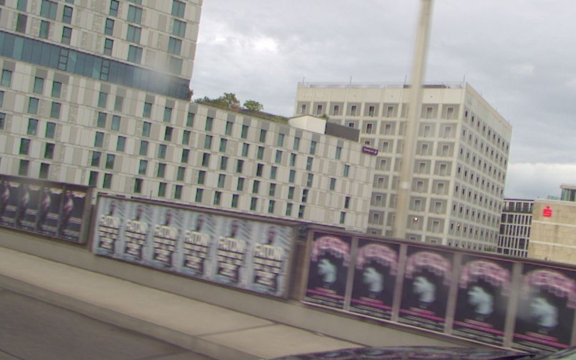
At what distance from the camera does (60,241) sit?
384 inches

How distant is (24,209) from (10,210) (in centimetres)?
41

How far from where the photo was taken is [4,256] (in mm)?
9732

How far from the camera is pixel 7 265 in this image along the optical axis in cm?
881

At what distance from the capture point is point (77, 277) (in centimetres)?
860

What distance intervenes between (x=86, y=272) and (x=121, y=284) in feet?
3.60

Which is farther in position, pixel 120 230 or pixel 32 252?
pixel 32 252

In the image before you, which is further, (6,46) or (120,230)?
(6,46)

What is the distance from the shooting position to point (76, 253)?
9488mm

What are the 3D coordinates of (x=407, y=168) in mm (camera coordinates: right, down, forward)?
(1434, -132, 6735)

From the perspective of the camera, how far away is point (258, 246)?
734 cm

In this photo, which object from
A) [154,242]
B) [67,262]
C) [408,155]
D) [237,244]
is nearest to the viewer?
[408,155]

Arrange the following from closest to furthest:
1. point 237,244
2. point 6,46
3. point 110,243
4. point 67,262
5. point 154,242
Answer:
point 237,244, point 154,242, point 110,243, point 67,262, point 6,46

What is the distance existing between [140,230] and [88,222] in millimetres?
1258

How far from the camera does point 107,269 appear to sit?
29.4ft

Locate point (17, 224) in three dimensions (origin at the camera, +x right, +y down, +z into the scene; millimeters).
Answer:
(-4685, 757, 10430)

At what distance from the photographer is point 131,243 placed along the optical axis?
341 inches

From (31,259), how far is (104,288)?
254 centimetres

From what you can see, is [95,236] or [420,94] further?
[95,236]

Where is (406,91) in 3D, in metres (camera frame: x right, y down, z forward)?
(1.43, -1.02, 6.84)

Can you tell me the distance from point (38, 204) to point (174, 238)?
10.6ft

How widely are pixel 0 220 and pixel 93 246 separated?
2.66 m

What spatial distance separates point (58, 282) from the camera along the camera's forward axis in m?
7.95
